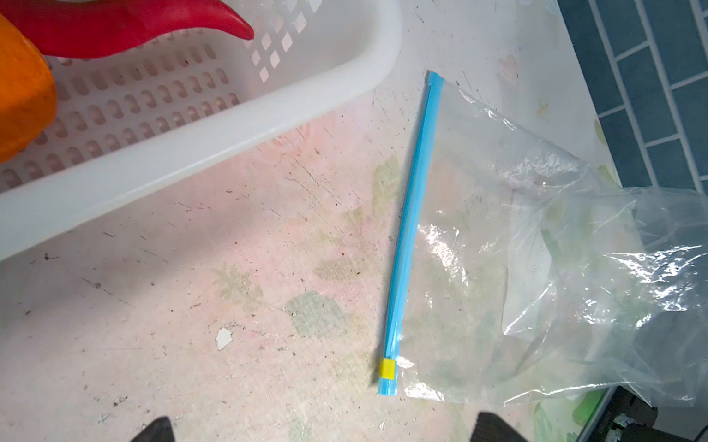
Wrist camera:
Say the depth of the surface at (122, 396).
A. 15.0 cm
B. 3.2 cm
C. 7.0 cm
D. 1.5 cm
A. 15.0 cm
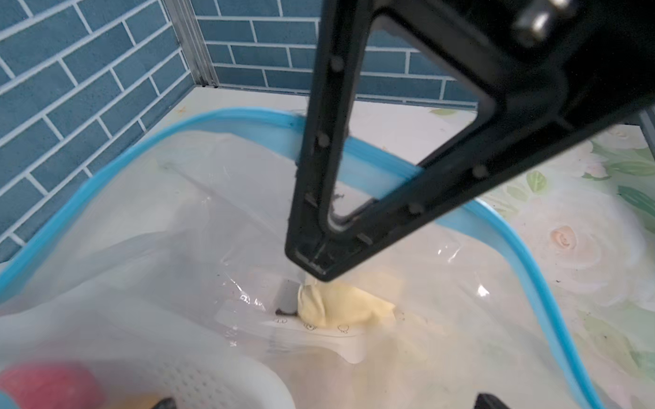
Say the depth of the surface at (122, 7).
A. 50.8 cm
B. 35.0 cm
A. 50.8 cm
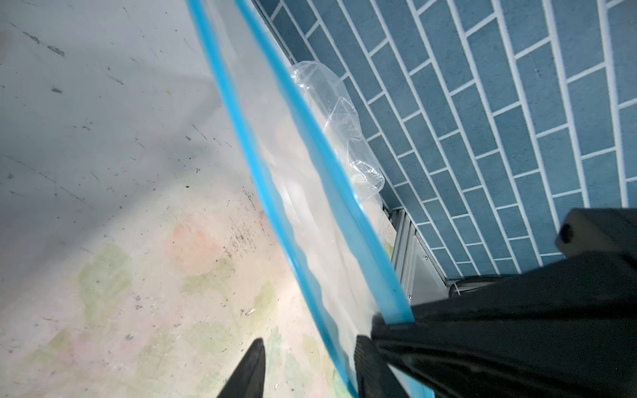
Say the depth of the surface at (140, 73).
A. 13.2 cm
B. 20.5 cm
B. 20.5 cm
